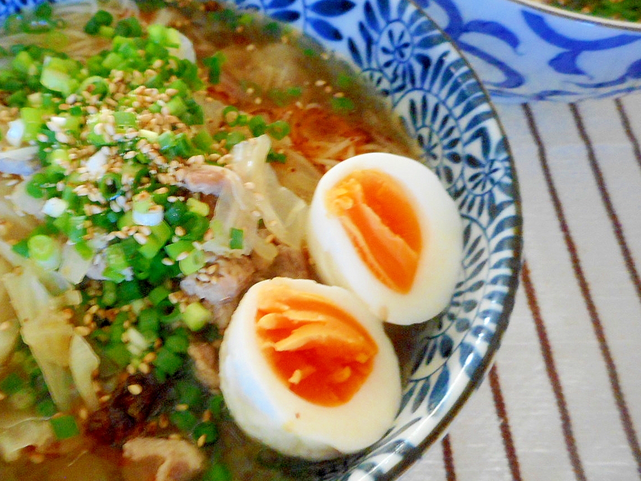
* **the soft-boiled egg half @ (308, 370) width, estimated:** 42 mm
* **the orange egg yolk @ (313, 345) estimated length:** 34 mm
